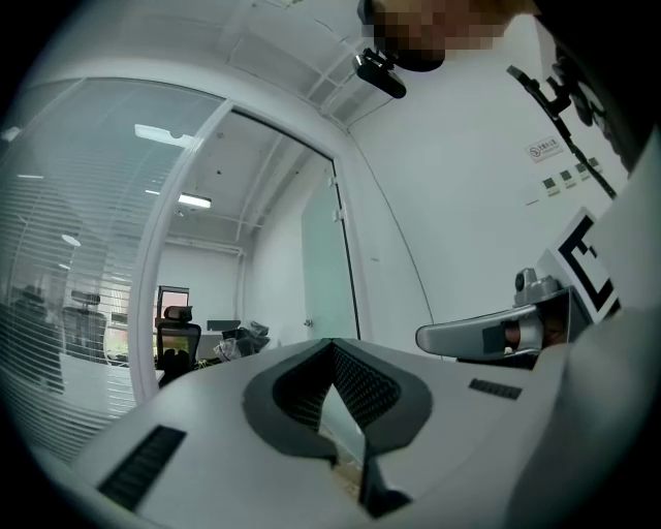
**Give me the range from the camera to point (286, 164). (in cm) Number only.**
256.6

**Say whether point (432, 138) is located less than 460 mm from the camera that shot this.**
Nope.

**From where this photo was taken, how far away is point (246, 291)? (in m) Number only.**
3.989

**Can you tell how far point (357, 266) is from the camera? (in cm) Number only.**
102.6

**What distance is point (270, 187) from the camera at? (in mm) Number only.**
2996

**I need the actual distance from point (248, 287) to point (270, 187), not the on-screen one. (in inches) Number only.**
107.5

